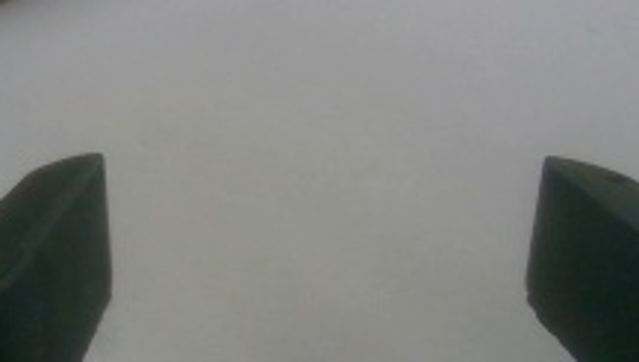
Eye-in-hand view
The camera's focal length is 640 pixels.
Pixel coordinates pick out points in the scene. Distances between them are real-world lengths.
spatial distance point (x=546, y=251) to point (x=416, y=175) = 0.151 m.
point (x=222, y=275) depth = 0.218 m.
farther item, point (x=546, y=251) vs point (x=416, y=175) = Point (x=416, y=175).
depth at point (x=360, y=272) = 0.219 m.
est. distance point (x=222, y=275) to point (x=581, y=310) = 0.145 m.
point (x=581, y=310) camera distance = 0.092 m.
